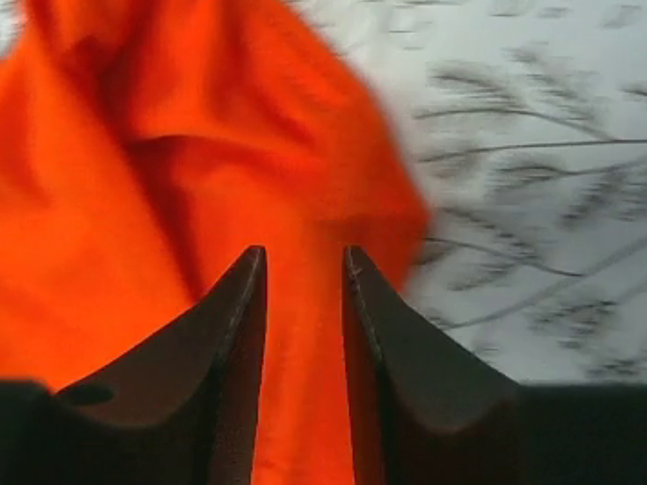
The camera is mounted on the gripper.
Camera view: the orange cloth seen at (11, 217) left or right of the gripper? Left.
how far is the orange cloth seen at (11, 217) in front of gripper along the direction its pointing About 58 mm.
